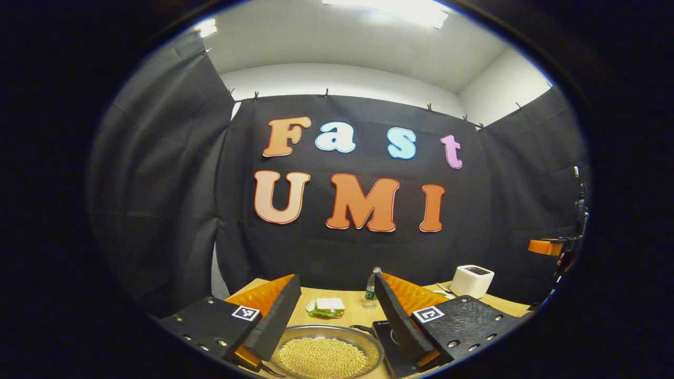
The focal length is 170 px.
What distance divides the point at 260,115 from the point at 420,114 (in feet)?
3.626

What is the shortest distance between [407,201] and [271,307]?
85.7 centimetres

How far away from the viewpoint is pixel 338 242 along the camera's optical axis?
0.811 metres

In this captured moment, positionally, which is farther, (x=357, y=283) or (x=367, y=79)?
(x=367, y=79)

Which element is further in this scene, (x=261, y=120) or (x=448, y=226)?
(x=261, y=120)

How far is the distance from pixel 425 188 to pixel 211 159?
1.259 m

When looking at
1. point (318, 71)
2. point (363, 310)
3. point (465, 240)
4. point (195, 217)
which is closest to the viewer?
point (363, 310)

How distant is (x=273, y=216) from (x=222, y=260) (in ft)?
1.508

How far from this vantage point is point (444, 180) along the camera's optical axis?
846 millimetres

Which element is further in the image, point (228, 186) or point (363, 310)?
point (228, 186)

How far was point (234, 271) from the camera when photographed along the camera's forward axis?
2.488 ft

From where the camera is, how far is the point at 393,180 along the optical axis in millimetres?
842

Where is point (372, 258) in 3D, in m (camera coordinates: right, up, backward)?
(0.180, -0.386, -0.798)

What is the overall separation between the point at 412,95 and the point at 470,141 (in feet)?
2.261

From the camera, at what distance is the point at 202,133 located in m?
0.691

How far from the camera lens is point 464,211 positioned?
2.663ft

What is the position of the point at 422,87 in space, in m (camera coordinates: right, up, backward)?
(0.841, 1.194, -1.203)

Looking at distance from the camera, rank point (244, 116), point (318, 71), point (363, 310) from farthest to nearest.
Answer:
point (318, 71), point (244, 116), point (363, 310)

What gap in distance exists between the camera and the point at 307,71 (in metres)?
1.111

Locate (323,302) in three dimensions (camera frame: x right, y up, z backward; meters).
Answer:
(-0.056, -0.478, -0.511)

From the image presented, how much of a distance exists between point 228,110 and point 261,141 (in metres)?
0.443

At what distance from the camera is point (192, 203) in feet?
2.144

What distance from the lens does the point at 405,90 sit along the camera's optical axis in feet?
3.786
